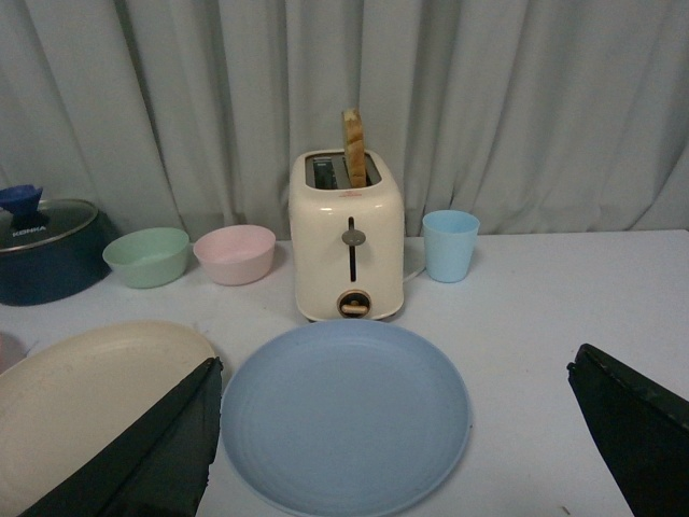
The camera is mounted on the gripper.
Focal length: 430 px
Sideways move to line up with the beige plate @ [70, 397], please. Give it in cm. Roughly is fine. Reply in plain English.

Measured sideways from the fingers, the position of the beige plate @ [70, 397] is 29 centimeters to the left.

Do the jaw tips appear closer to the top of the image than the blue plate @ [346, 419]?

Yes.

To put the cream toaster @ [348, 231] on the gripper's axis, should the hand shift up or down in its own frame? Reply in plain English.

In the gripper frame, the vertical direction toward the cream toaster @ [348, 231] is down.

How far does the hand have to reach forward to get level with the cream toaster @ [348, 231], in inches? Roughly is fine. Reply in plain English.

Moving straight along its axis, the tool tip reaches the level of the cream toaster @ [348, 231] after 13 inches.

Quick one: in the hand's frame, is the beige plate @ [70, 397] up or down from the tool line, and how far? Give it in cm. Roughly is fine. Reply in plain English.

The TCP, moving up or down in the end effector's frame to center on the beige plate @ [70, 397], needs to go 26 centimeters down.

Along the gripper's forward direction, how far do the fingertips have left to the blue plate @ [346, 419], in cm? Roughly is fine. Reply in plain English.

Counting only the direction the gripper points, the blue plate @ [346, 419] is ahead of the jaw tips by 20 centimeters.

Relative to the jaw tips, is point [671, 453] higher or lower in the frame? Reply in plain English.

In the frame, point [671, 453] appears lower than the jaw tips.

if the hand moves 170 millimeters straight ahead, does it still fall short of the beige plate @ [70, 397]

Yes

